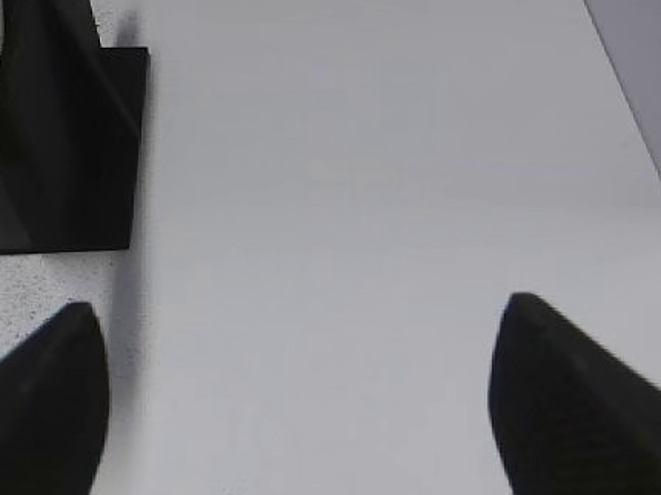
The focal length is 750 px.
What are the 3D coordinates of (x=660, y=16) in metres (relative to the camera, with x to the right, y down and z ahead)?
(0.187, -0.131, 0.428)

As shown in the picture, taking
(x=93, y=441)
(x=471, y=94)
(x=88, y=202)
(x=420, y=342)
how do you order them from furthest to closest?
(x=471, y=94) > (x=88, y=202) > (x=420, y=342) > (x=93, y=441)

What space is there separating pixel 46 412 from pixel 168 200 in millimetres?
329

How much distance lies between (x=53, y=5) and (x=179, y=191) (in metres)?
0.117

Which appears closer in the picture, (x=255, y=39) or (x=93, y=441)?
(x=93, y=441)

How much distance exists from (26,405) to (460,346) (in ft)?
0.994

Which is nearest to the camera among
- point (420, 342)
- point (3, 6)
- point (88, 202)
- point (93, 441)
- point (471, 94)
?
point (93, 441)

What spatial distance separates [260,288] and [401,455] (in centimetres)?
10.7

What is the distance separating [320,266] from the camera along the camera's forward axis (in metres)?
0.395

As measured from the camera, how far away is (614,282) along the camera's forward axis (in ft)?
1.304

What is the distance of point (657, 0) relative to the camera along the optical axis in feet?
1.414

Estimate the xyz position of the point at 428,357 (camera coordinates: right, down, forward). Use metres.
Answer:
(0.047, 0.053, 0.370)

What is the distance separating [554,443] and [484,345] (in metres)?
0.280

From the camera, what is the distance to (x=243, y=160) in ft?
1.418

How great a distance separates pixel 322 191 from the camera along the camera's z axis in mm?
422

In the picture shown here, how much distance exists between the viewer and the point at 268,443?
344mm

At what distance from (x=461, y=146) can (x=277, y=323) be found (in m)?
0.157

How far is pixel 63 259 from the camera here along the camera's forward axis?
392 millimetres

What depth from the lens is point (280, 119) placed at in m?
0.450

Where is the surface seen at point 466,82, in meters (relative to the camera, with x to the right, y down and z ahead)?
(0.086, -0.104, 0.472)

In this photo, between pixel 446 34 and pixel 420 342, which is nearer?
pixel 420 342

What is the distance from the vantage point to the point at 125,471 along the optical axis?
335 millimetres

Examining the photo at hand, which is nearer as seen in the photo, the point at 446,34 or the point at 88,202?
the point at 88,202
